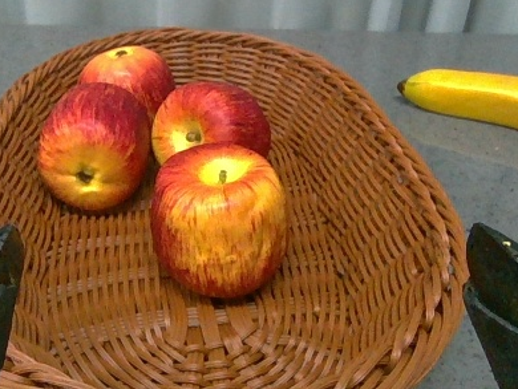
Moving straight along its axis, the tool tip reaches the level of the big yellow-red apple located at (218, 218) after 10.6 cm.
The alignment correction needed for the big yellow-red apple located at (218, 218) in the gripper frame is 0.5 cm to the right and 8.6 cm down.
